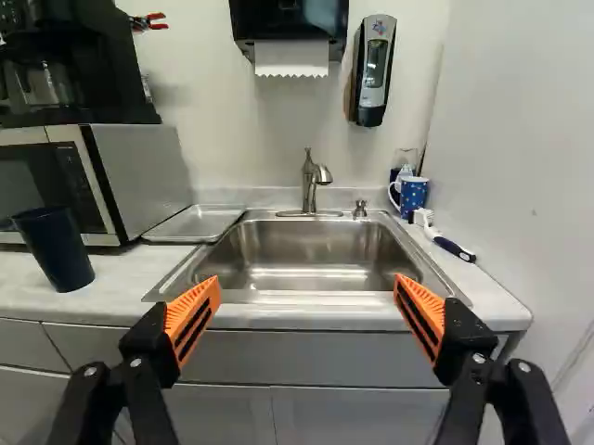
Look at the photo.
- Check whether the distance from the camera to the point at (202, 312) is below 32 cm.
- yes
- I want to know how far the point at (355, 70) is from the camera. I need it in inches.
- Around 28.4 in.
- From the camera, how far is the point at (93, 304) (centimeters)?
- Somewhere near 42.0 cm.
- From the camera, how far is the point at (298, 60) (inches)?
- Looks like 23.6 in.
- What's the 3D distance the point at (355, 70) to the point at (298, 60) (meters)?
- 0.228 m or so.
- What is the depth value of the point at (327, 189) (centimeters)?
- 91.1 cm from the camera.
